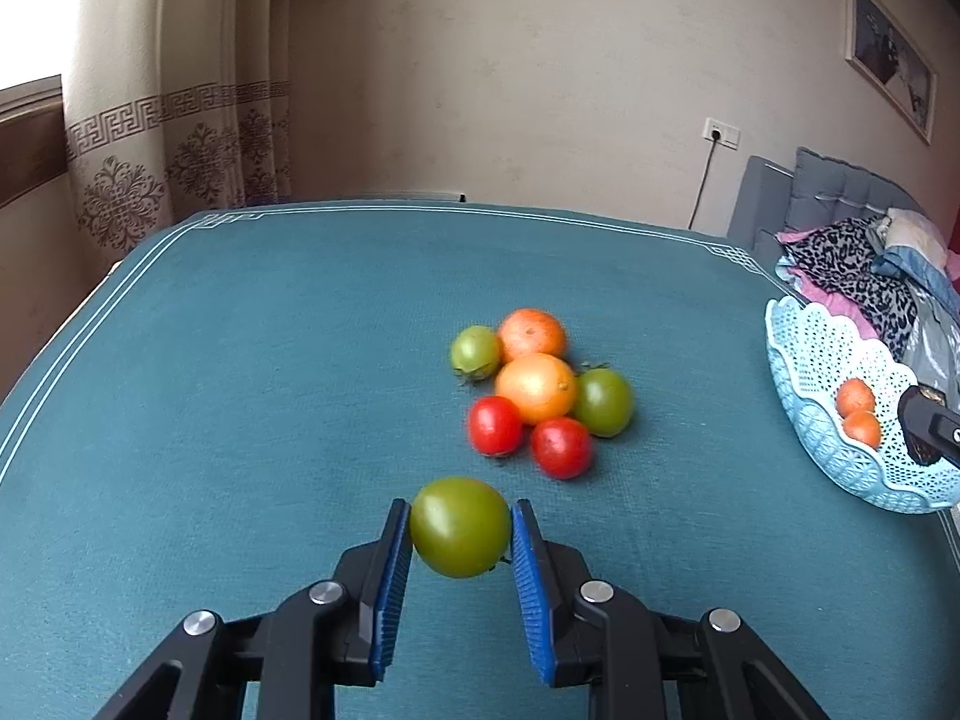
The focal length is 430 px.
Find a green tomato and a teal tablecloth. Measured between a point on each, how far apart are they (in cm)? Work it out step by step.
Green tomato: pixel (460, 525), depth ≈ 10.9 cm
Teal tablecloth: pixel (185, 438), depth ≈ 18.5 cm
Difference across the image ≈ 14.1 cm
Depth difference = 18.5 − 10.9 = 7.6 cm
Straight-line distance = √(difference across the image² + depth difference²) = √(14.1² + 7.6²) = 16.0 cm
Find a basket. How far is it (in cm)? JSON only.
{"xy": [807, 355], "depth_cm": 26.8}
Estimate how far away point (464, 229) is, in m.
0.40
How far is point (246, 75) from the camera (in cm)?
66.1
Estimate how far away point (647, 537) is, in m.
0.17
